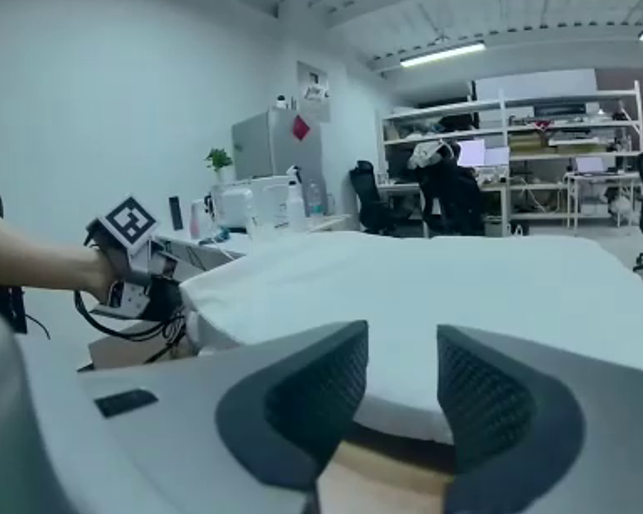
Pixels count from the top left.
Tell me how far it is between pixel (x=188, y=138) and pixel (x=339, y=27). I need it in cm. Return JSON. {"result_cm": 213.1}
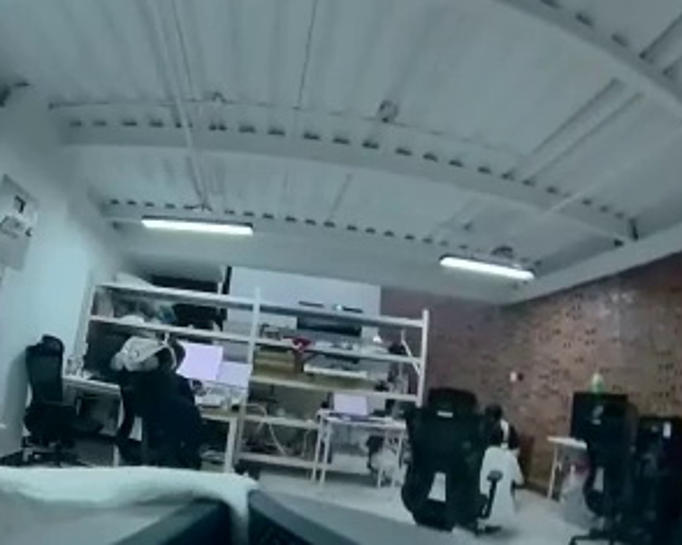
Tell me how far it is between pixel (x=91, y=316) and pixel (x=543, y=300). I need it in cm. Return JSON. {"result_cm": 546.0}
